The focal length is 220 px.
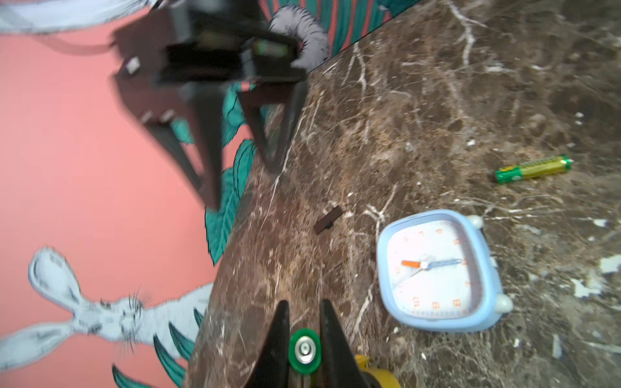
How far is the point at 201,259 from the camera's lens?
51.0 cm

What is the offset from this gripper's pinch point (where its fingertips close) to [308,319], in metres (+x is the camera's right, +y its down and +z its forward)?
(0.004, 0.115, 0.199)

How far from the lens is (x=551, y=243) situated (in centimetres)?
17.7

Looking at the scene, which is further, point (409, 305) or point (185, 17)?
point (409, 305)

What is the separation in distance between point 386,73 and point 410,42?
0.199 feet

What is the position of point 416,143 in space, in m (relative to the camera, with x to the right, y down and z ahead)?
(0.151, -0.056, 0.294)

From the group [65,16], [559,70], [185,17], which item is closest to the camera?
[185,17]

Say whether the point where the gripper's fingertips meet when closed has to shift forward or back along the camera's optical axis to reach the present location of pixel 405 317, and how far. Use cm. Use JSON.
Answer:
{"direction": "forward", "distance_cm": 9.2}

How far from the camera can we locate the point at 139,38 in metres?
0.102

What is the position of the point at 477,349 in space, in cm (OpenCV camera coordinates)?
(14.3, 12.5, 18.0)

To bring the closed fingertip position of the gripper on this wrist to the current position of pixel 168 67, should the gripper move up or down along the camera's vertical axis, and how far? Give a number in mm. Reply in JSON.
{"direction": "up", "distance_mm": 104}

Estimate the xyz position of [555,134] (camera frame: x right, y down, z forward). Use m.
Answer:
(0.234, -0.047, 0.203)

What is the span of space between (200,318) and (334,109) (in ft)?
1.707

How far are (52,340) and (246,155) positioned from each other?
48.6 cm

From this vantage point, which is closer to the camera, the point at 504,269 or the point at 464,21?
the point at 504,269

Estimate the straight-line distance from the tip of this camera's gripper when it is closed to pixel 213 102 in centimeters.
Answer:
10.0

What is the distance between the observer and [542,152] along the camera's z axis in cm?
20.4

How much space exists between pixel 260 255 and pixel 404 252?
275 millimetres

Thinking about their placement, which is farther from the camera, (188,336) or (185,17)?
(188,336)

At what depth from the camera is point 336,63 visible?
0.517 meters

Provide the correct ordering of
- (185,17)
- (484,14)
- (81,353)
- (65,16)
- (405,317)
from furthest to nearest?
(65,16)
(81,353)
(484,14)
(405,317)
(185,17)

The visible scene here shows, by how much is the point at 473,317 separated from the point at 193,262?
0.512 m

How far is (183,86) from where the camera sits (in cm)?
9.4

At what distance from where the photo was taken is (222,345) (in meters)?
0.384

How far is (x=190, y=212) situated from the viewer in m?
0.508

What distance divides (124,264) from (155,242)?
0.060 m

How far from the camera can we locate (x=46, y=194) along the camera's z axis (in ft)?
1.159
